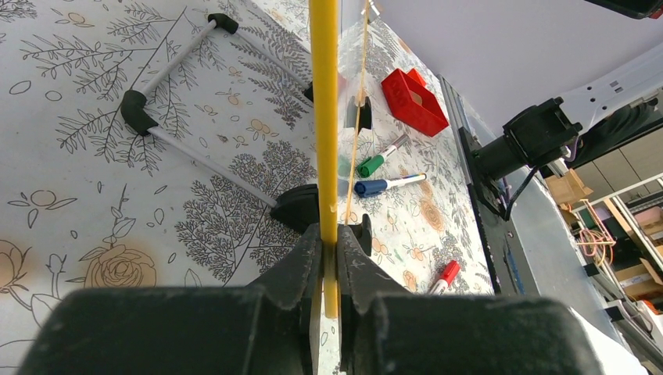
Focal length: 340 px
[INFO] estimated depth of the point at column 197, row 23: 10.2 in
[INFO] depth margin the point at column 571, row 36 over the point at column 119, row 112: 21.5 in
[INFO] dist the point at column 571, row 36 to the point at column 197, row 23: 31.7 in
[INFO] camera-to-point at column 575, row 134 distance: 18.8 in
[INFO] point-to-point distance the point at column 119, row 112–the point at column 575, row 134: 21.7 in
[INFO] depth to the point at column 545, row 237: 27.1 in
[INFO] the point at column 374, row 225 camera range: 11.3 in
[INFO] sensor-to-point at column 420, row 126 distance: 18.9 in
